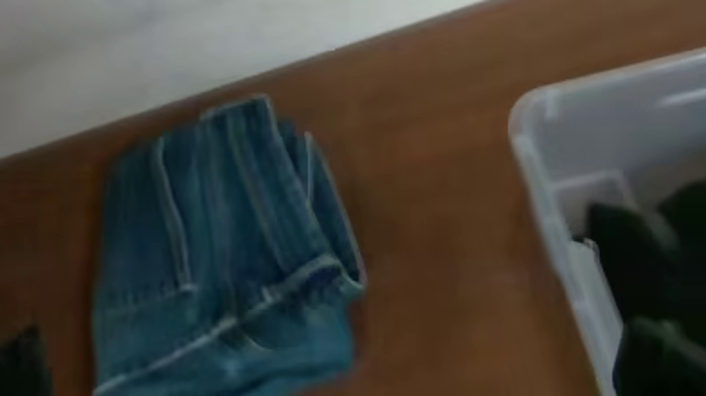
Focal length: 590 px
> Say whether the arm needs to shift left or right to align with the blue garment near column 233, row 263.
left
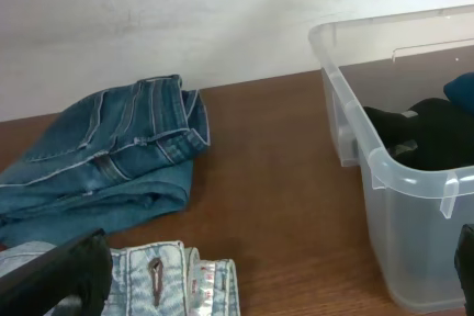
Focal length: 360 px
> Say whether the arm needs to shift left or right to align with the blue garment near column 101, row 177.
left
